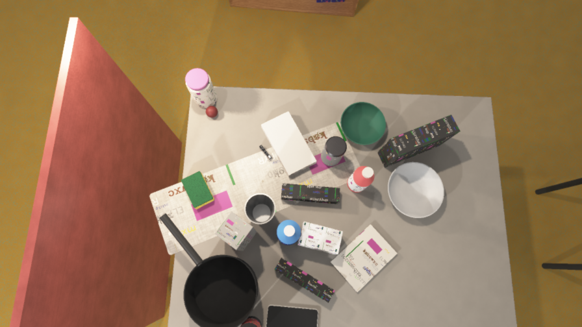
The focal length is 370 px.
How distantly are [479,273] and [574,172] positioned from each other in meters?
1.310

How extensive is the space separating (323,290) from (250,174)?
1.392 feet

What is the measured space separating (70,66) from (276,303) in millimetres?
854

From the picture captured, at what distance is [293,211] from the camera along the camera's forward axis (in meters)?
1.196

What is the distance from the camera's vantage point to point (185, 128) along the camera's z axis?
201.0 centimetres

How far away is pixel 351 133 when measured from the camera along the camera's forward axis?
1.259 meters

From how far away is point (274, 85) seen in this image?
2090mm

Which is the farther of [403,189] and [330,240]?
[403,189]

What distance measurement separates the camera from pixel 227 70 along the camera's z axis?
210.3 cm

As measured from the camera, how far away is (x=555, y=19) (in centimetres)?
226.0

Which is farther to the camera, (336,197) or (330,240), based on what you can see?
(336,197)

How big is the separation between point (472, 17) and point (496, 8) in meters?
0.167

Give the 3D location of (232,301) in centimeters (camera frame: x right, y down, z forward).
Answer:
(-17.4, 41.2, 112.0)

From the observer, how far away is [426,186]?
122.4 cm

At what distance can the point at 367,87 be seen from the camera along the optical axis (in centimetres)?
210.6

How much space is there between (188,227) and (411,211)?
70.6cm

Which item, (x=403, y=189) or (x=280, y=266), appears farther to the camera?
(x=403, y=189)

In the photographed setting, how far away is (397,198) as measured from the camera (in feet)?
3.965

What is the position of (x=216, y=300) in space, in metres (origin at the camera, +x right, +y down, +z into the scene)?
(-0.222, 0.408, 1.119)

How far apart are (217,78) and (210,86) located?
972 millimetres

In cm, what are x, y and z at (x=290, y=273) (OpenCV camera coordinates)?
(-0.1, 32.6, 111.1)
